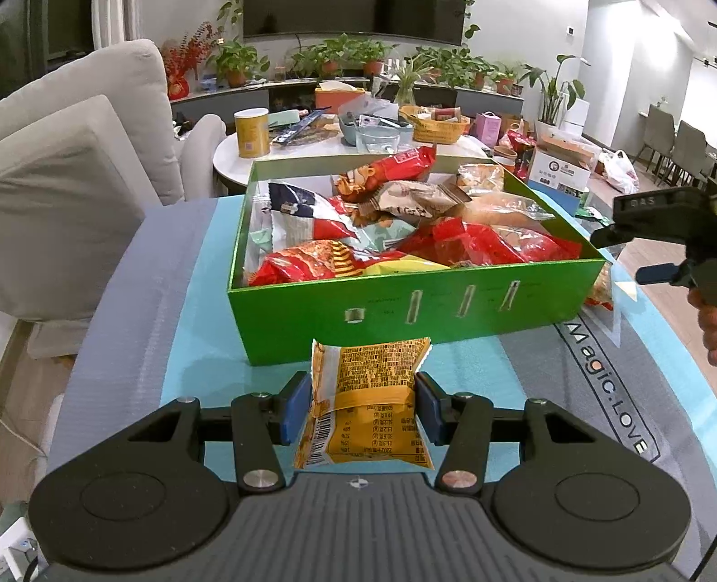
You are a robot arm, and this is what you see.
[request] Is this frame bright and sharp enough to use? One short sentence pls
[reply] Yes, the scene is well lit and the foreground is in good focus.
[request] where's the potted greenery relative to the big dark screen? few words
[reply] Below and in front of it
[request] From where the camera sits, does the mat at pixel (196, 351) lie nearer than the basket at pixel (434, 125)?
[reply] Yes
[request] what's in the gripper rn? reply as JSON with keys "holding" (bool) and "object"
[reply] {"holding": true, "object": "shiny golden-yellow wrapped packet"}
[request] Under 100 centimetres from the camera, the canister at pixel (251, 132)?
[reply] Yes
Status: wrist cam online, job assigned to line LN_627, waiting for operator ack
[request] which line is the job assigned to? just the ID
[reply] LN_627
